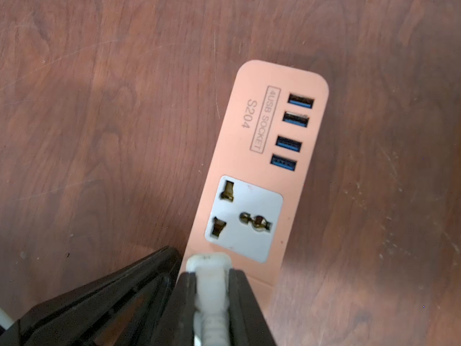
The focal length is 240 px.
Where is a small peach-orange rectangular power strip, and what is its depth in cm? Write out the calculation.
Position in the image: (278, 97)
Endpoints: (209, 169), (300, 194)
Size in pixels = √((300 - 209)² + (194 - 169)²) = 94 px
True size ≈ 4.6 cm
Distance = focal length × true size / size in pixels = 240 × 4.6 / 94 = 11.7 cm
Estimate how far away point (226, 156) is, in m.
0.123
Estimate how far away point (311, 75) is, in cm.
11.9
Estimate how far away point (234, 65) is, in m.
0.169
